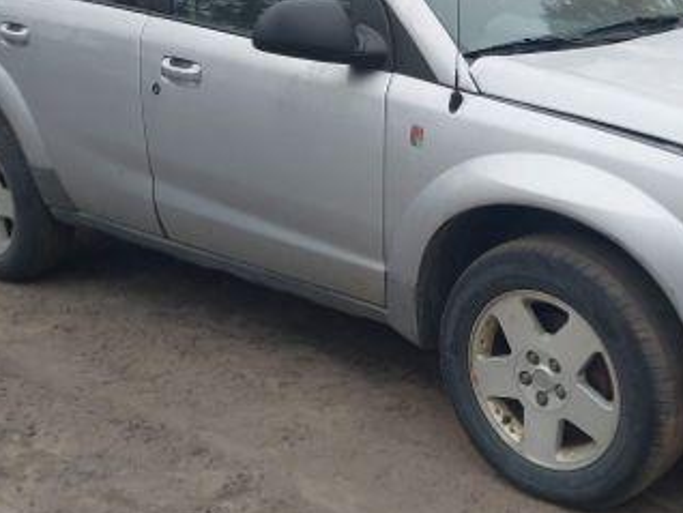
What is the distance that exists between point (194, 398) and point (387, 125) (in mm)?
1267

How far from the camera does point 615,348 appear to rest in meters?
2.96

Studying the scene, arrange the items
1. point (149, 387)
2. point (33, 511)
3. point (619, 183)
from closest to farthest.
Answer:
point (619, 183) < point (33, 511) < point (149, 387)

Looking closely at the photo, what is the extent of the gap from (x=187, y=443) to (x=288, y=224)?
77 centimetres

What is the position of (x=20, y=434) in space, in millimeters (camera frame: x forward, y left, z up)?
(3923, 1036, -576)

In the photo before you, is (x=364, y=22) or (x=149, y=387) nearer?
(x=364, y=22)

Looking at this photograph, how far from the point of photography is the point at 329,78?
3.63 m

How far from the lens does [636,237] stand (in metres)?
2.86

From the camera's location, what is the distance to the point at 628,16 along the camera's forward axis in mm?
3868

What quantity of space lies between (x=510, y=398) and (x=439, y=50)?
3.43ft

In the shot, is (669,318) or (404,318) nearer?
(669,318)

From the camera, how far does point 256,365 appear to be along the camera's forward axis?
4.33 meters

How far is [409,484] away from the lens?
346 centimetres

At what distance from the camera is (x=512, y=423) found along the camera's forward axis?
3.37 metres

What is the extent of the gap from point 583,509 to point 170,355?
1866mm

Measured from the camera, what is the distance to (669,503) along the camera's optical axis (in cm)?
326

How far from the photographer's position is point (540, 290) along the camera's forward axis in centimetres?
312

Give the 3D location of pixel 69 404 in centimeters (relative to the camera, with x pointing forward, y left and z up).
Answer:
(413, 93, -51)

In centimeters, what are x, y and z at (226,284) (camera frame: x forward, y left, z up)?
(520, 50, -12)

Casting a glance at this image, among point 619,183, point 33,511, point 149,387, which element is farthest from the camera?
point 149,387

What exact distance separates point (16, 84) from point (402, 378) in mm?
2021

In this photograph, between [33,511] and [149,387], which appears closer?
[33,511]

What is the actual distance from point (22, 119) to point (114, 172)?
1.97ft
